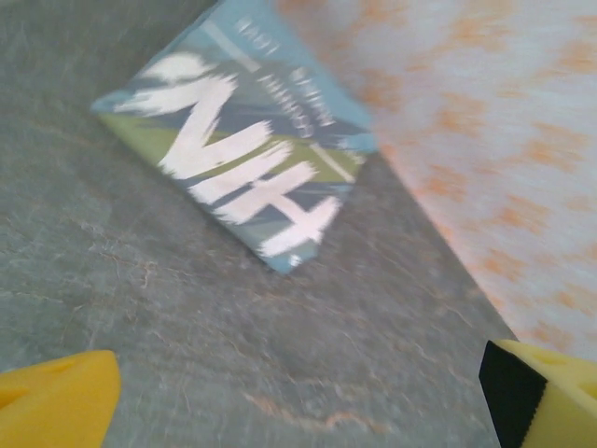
The distance from the camera to the spot at pixel <153, 352> is 28.6 centimeters.
Seen from the camera, the spot at pixel <63, 62> lies at a depth of 29.2 centimeters.
In camera coordinates, the spot at pixel <211, 336> has a depth of 31.1 centimeters.
In camera coordinates, the spot at pixel <524, 189> has a depth of 40.3 centimeters.
